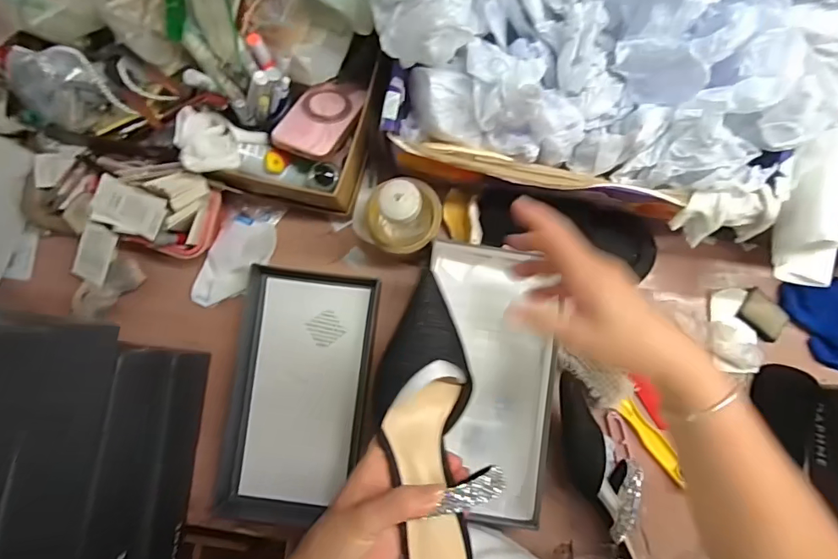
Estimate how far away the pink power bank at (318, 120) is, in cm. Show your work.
Opposite edges: (349, 83), (292, 153)
True size ≈ 10.5 cm
Size in the image = √((349 − 292)² + (153 − 83)²) = 90 px
Focal length ≈ 470 px
Distance from the camera = focal length × true size ÷ size in the image = 470 × 10.5 ÷ 90 = 54.8 cm
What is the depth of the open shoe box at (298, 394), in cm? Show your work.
Opposite edges: (320, 272), (282, 525)
True size ≈ 32.6 cm
Size in the image = √((320 − 282)² + (525 − 272)²) = 256 px
Distance from the camera = focal length × true size ÷ size in the image = 470 × 32.6 ÷ 256 = 59.9 cm
